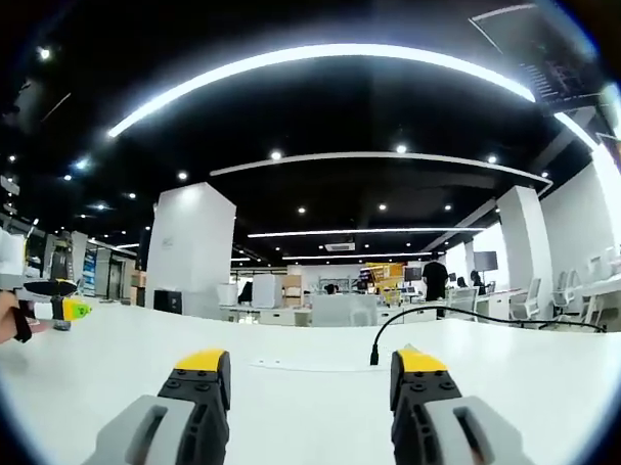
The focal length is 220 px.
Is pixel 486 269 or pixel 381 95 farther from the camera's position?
pixel 486 269

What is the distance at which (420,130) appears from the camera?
2.381 meters

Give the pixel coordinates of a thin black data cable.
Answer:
(374,355)

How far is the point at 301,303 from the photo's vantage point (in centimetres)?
304.4

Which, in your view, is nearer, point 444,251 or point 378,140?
point 378,140

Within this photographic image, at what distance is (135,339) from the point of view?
14.68 inches

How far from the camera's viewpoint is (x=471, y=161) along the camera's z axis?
7.904 ft

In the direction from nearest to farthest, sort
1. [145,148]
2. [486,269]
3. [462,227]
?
[145,148] < [486,269] < [462,227]

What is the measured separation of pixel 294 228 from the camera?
18.314ft

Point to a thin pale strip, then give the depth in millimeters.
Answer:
[285, 366], 366 millimeters

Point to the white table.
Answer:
[285,398]

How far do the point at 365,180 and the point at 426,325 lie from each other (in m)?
3.114

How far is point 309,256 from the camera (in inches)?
215.06

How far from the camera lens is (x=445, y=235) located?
5314mm

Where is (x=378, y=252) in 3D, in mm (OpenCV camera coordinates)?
(1792, 529, 5526)

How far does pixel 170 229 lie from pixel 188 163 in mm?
1104

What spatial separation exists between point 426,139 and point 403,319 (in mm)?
2379

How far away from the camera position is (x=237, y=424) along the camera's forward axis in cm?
15.1

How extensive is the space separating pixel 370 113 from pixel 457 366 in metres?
2.665

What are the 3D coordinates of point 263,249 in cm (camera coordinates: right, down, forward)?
(-120.9, 44.2, 545.4)
